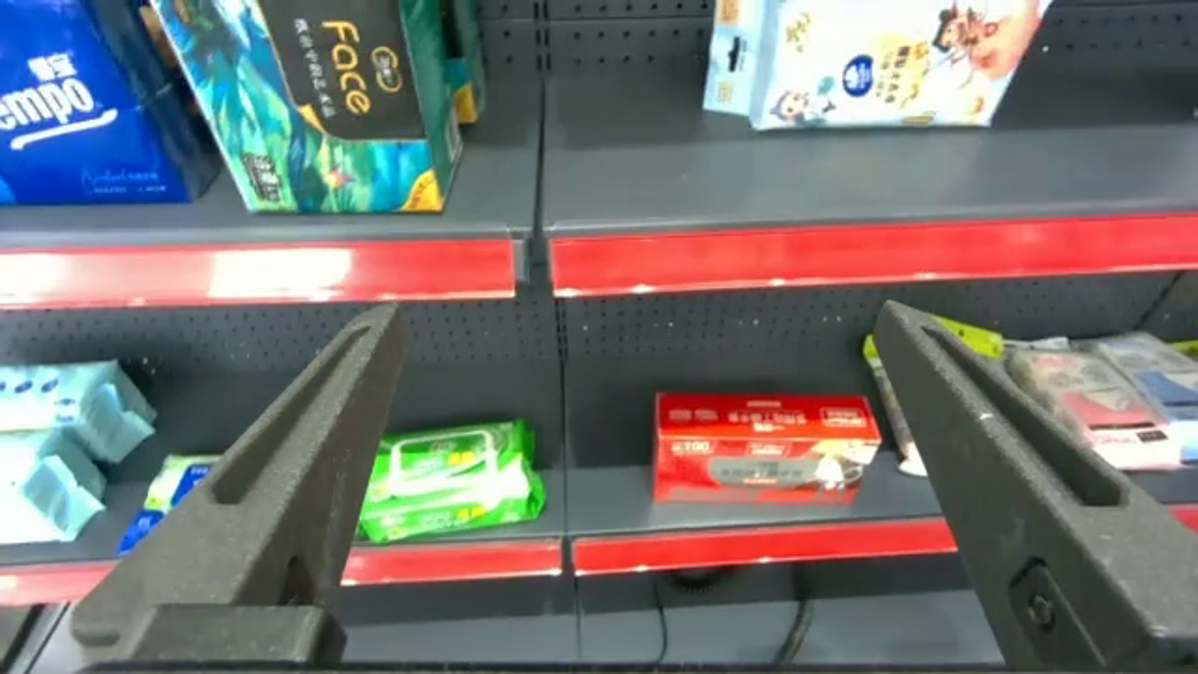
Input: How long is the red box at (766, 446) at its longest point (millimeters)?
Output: I'd guess 238 mm.
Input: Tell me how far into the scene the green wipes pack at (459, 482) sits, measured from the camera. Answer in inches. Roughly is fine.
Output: 27 in from the camera.
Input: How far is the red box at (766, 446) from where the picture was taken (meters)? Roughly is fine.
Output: 0.66 m from the camera.
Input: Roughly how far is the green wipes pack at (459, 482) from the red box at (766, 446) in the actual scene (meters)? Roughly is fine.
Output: Estimated: 0.34 m.
